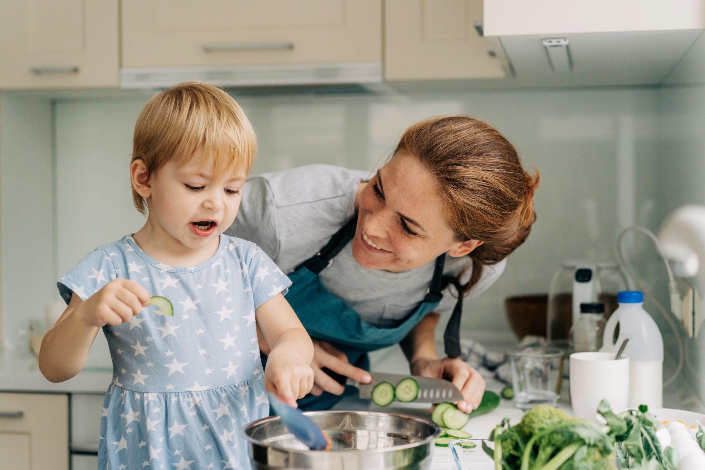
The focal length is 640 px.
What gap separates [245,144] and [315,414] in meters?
0.36

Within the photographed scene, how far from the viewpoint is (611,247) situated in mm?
1799

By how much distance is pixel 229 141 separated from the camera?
827 millimetres

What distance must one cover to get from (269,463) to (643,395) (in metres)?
0.83

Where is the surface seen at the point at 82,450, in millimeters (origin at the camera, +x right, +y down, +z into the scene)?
(-628, 502, 1489)

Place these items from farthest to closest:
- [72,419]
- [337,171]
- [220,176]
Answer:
[72,419] → [337,171] → [220,176]

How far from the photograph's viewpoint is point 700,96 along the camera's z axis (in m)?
1.19

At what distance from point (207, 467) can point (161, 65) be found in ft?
3.81

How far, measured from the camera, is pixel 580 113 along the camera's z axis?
181 cm

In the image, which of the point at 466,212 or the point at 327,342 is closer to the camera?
the point at 466,212

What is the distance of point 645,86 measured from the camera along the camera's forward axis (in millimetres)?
1772

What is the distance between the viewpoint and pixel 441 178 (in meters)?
1.01

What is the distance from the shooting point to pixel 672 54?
1312mm

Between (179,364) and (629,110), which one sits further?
(629,110)

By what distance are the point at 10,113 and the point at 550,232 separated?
1.60 metres

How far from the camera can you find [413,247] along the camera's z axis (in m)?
1.06

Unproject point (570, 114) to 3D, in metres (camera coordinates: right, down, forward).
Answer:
(0.62, -0.34, 1.82)

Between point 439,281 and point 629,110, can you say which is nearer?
point 439,281

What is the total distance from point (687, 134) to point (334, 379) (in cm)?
89

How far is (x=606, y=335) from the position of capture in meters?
1.23

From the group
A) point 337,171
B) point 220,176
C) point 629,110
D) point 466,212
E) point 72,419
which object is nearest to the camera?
point 220,176

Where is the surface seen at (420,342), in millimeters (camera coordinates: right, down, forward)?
(154, 243, 1449)

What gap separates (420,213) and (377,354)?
37.4 inches
